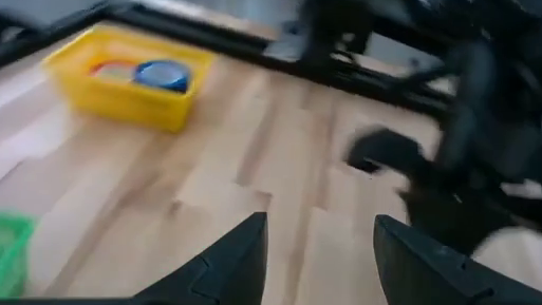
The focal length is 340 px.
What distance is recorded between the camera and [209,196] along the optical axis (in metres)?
0.439

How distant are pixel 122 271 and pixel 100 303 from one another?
0.326 m

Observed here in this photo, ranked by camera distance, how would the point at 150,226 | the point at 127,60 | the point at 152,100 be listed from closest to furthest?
the point at 150,226
the point at 152,100
the point at 127,60

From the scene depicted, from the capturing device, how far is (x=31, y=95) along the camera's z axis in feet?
1.814

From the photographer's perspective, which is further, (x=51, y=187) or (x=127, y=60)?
(x=127, y=60)

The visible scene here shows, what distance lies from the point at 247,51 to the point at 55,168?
471mm

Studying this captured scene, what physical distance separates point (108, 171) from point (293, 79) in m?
0.467

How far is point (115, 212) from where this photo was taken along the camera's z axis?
1.262 feet

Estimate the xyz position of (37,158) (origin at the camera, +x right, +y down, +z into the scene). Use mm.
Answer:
(-285, 8, 432)

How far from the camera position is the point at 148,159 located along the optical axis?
1.566 feet

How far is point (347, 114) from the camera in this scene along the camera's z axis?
686 mm

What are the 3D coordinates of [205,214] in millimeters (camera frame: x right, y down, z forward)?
(-78, 75, 410)

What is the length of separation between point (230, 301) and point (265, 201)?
15.39 inches

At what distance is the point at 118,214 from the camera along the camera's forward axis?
38.3 centimetres

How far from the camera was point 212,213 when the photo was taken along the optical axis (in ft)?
1.358

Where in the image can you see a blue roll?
(163, 76)

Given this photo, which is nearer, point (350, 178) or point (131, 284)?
point (131, 284)

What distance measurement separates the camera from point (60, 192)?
39.3 centimetres
